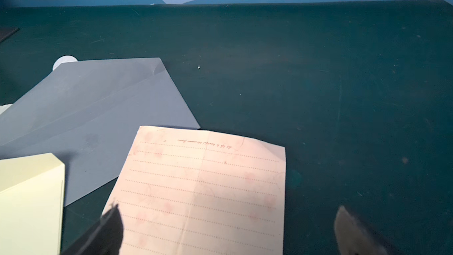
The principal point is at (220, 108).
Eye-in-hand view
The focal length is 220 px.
> What move, in cm along the camera axes (x right, y down, z forward), would bring the gripper's fingertips exactly to the grey envelope?
(-16.8, -2.7, 17.4)
